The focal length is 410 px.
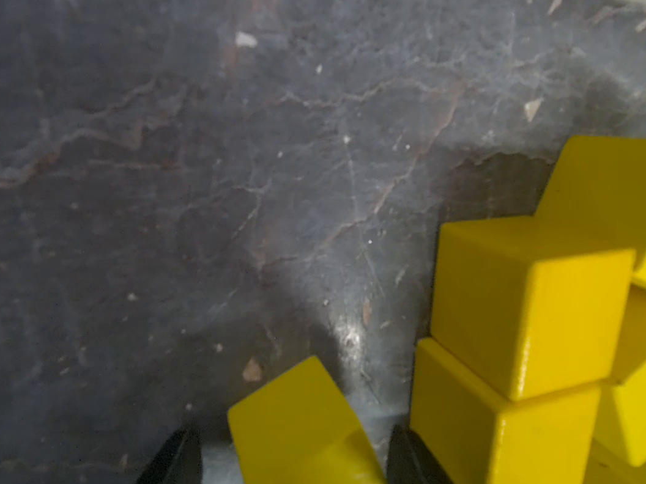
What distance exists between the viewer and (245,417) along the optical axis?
9.3cm

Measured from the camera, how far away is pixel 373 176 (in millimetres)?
97

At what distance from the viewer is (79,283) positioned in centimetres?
7.7

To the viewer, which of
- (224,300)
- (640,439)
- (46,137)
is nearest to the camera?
(46,137)

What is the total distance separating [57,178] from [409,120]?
7.5cm

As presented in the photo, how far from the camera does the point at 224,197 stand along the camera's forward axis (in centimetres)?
8.4

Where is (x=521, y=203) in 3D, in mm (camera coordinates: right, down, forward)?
(54, -10, 117)

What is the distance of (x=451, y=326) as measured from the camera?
106 mm

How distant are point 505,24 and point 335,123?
49 millimetres

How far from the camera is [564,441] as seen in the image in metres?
0.10

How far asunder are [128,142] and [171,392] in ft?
0.17

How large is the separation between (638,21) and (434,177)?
0.242 feet

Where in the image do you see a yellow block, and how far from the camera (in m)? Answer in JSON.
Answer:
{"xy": [309, 478], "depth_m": 0.080}

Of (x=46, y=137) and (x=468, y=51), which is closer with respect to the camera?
(x=46, y=137)

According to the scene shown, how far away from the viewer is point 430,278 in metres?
0.11

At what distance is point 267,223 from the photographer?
89 mm

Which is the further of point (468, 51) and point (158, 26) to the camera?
point (468, 51)

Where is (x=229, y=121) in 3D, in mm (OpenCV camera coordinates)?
(-19, -23, 80)
